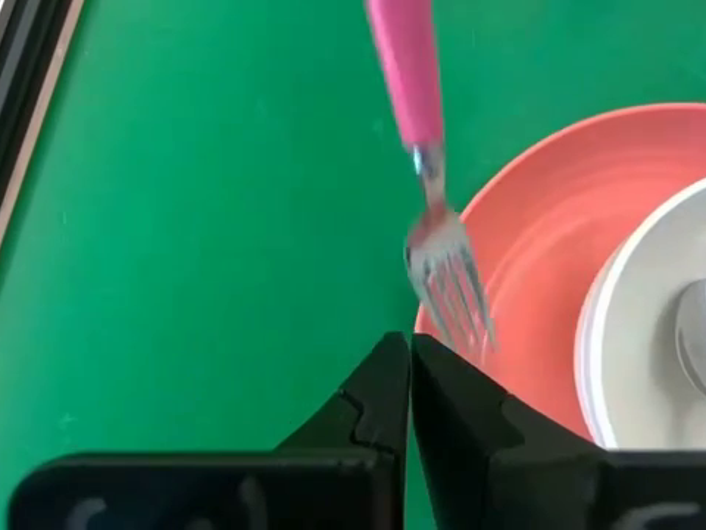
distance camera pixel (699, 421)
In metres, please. Roughly 0.223 m from the viewpoint.
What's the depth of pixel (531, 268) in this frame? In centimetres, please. It's about 25.1 cm away.
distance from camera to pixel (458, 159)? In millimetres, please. Roughly 267 mm.
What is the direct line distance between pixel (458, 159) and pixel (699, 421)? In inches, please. About 7.0 in.
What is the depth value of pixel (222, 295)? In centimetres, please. Its depth is about 26.5 cm.
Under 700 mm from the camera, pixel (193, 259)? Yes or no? Yes.
